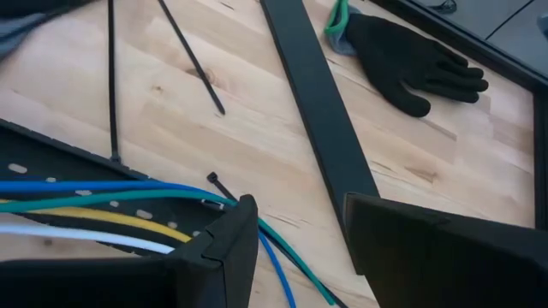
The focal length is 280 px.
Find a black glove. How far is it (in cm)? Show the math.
Pixel: (404, 58)
Edge pixels: (346, 31), (459, 100)
Size in pixels = sqrt((459 - 346)^2 + (100 - 31)^2) = 132 px
Real size ≈ 17.2 cm
Distance from the camera = focal length * real size / size in pixels = 280 * 17.2 / 132 = 36.5 cm
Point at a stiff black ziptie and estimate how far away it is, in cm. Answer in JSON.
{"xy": [208, 86], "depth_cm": 27.9}
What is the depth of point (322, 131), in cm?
28.9
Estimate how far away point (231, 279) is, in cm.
6.3
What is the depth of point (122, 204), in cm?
22.5
